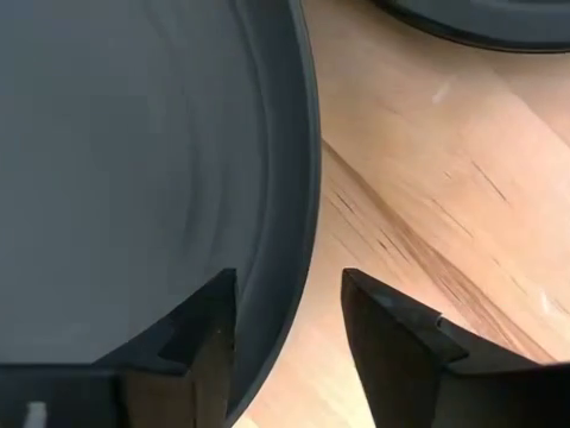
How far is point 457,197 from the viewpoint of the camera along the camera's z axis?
119mm

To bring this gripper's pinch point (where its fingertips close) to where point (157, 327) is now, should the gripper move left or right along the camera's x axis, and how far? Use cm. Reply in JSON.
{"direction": "left", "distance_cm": 2.6}

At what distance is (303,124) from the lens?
120mm

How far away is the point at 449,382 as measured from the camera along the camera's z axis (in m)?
0.06

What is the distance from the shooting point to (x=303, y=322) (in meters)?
0.13

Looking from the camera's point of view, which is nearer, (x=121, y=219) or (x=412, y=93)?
(x=412, y=93)

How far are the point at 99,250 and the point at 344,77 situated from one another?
106 mm

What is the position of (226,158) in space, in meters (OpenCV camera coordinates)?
(-0.020, -0.018, 0.128)

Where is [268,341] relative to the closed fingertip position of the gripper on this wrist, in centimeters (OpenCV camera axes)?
(-0.9, 2.3, 1.8)

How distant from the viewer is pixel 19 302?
0.15 meters

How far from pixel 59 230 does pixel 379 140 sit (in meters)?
0.12

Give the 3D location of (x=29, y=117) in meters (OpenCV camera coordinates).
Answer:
(-0.093, -0.035, 0.134)

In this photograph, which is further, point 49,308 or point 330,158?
point 49,308

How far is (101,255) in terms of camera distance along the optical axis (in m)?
0.14

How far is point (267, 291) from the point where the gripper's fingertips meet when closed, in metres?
0.02

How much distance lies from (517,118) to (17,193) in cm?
17.1

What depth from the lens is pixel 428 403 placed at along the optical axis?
0.224 feet

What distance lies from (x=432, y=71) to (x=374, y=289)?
65 millimetres

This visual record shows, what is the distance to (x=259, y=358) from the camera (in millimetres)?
127

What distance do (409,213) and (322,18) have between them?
0.210 feet

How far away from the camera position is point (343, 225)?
12.5 cm

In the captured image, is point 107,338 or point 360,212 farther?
point 107,338

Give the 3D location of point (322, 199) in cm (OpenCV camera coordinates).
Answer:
(1.2, -0.5, 12.4)

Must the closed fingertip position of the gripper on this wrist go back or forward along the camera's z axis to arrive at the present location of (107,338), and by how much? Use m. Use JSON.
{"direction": "forward", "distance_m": 0.036}

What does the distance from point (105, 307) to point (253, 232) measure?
0.07 metres
